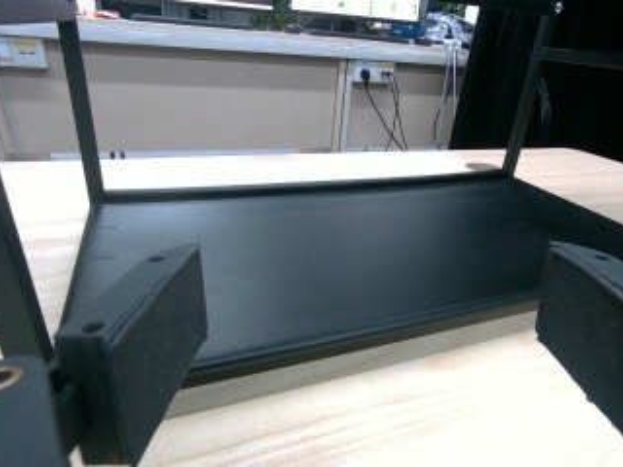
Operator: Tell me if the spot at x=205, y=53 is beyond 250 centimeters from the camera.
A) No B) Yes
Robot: A)
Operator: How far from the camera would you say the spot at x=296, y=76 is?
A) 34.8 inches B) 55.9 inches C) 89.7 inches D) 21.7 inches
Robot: B)
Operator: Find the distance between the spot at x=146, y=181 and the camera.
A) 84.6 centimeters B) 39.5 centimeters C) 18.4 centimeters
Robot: B)
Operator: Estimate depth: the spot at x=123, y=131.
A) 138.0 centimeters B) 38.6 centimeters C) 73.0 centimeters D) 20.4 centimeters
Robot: A)
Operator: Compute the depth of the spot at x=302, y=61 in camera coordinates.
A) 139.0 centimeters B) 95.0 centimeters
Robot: A)
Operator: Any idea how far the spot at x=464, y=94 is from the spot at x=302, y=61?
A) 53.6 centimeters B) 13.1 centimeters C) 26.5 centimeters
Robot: A)
